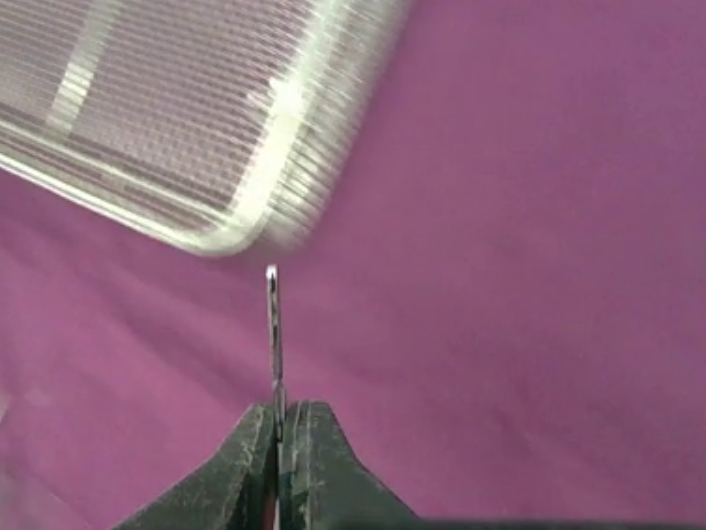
How far is the point at x=191, y=444 from the point at x=676, y=362 (centimetres)? Just the number.
Answer:
22.6
How far is the point at x=366, y=502 from the point at x=358, y=341 (centimetres)? Just the number.
Answer:
25.3
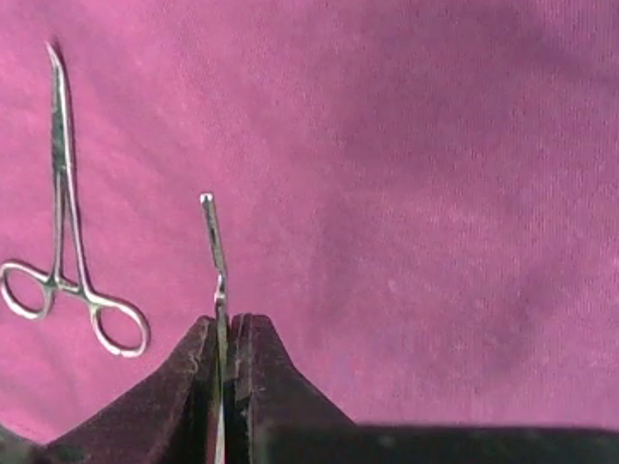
How far is the point at x=167, y=297 from the point at x=114, y=350 (centimetres)? Just the number.
Answer:
4.3
How far is the point at x=360, y=139 from the point at x=86, y=360 (centimetres)? Just the number.
Answer:
15.9
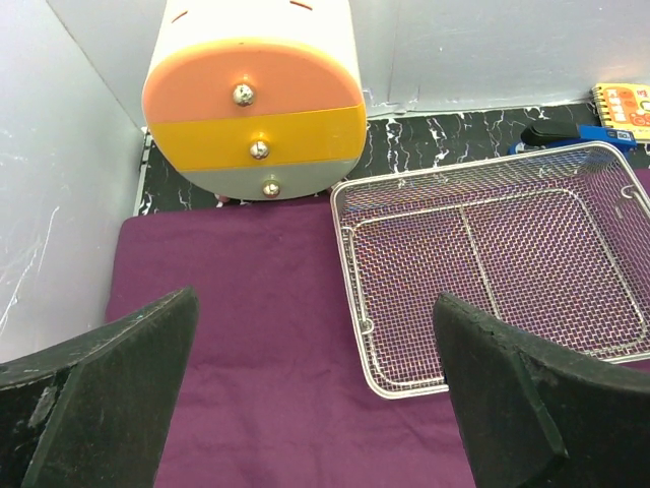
How far is the point at x=342, y=116 from the point at x=404, y=58 (centimetres)? Just the number.
Answer:
21.5
How far is the point at x=584, y=264 from the point at x=101, y=104 (centimetres)? Just the number.
Answer:
65.8
